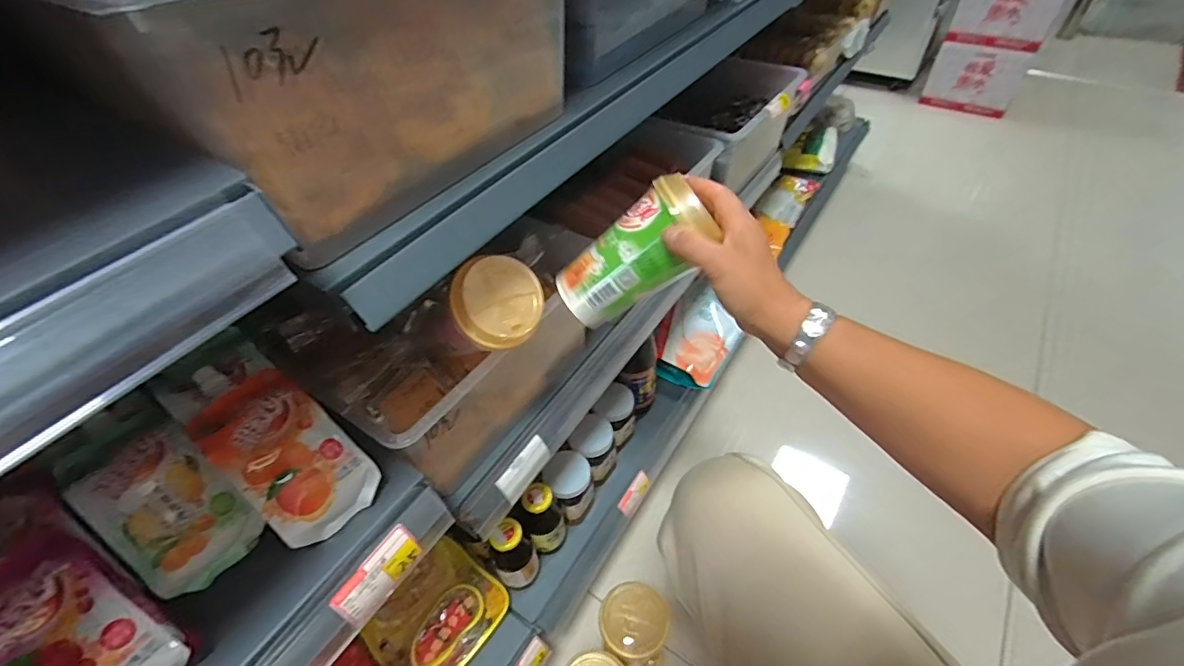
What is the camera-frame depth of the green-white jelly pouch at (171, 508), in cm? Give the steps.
Opposite edges: (85, 424), (225, 570)
Real size across the line of sight: about 15.5 cm
Size in pixels = sqrt((225 - 85)^2 + (570 - 424)^2) = 202 px
Focal length: about 510 px
Depth = focal length * real size / size in pixels = 510 * 15.5 / 202 = 39.1 cm
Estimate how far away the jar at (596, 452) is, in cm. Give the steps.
Opposite edges: (579, 421), (614, 470)
Real size across the line of sight: about 9.5 cm
Size in pixels = sqrt((614 - 579)^2 + (470 - 421)^2) = 60 px
Depth = focal length * real size / size in pixels = 510 * 9.5 / 60 = 80.8 cm
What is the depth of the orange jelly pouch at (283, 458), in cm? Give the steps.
Opposite edges: (219, 392), (342, 527)
Real size across the line of sight: about 14.8 cm
Size in pixels = sqrt((342 - 219)^2 + (527 - 392)^2) = 183 px
Depth = focal length * real size / size in pixels = 510 * 14.8 / 183 = 41.2 cm
